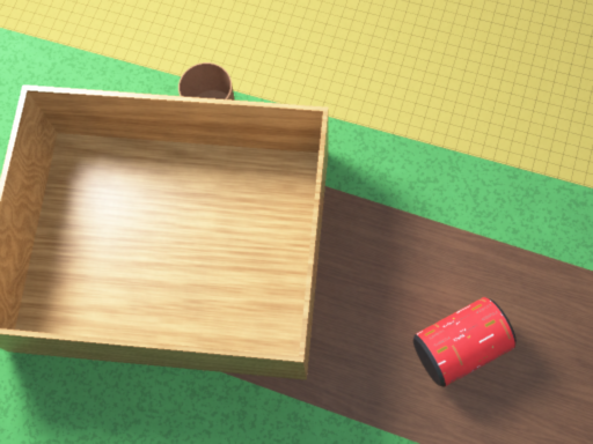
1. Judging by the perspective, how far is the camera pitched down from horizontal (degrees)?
70°
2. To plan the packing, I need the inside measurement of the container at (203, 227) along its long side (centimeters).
38.9 cm
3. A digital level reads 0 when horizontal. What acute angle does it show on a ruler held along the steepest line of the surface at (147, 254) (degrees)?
0°
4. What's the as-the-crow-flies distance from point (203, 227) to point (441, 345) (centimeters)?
36.5 cm
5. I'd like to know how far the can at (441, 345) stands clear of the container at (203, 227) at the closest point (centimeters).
13.1 cm
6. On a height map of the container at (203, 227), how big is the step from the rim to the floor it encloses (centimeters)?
13.1 cm
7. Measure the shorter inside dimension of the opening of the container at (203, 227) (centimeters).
31.5 cm
